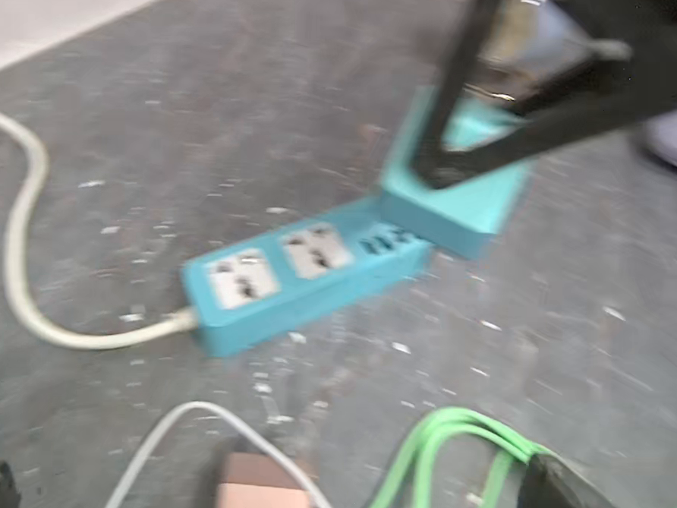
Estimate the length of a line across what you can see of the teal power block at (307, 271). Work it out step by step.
Real span ≈ 5.7 cm
Edge pixels: (289, 226), (325, 314)
Span in the image = sqrt((325 - 289)^2 + (314 - 226)^2) = 95 px
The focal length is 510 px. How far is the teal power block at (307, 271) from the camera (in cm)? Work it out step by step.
Distance from the camera = focal length * real span / span in the image = 510 * 5.7 / 95 = 30.6 cm
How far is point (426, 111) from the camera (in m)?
0.156
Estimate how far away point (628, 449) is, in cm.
26.3
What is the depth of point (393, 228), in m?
0.329
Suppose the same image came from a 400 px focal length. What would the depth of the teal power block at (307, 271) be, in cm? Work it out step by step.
Distance from the camera = focal length * real span / span in the image = 400 * 5.7 / 95 = 24.0 cm
